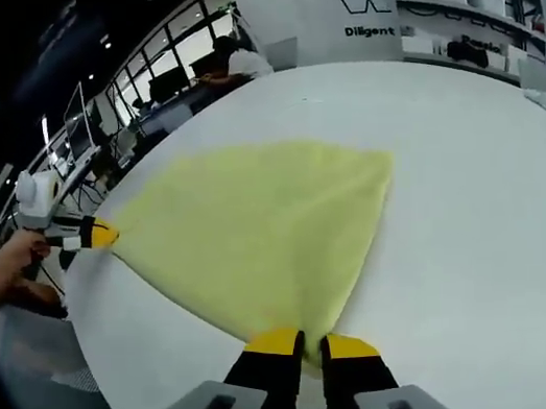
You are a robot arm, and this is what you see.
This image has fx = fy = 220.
**Which is at a greater distance from the camera, the surface at x=428, y=384 or the surface at x=285, y=104?
[A] the surface at x=428, y=384 [B] the surface at x=285, y=104**
B

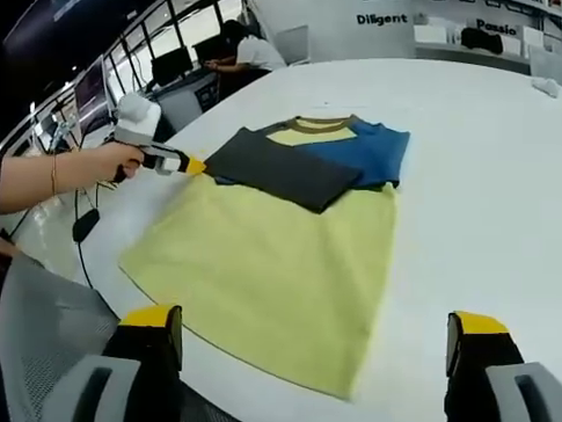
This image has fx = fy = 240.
**Which is at a greater distance from the camera, the surface at x=198, y=100 or the surface at x=262, y=158?
[A] the surface at x=262, y=158 [B] the surface at x=198, y=100**
B

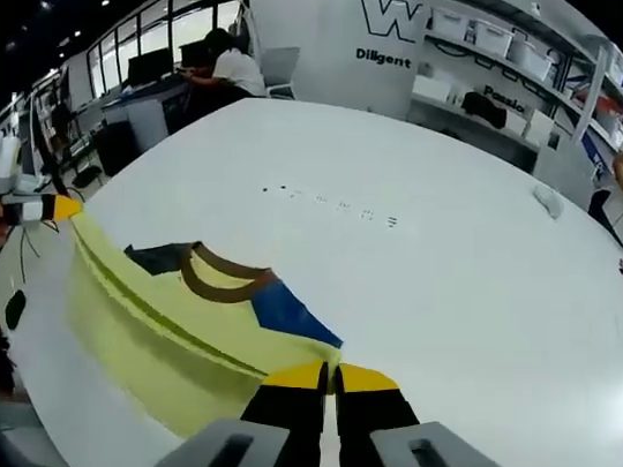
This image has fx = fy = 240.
**Which is at a greater distance from the camera, the surface at x=423, y=287 or the surface at x=214, y=68?
[A] the surface at x=423, y=287 [B] the surface at x=214, y=68**
B

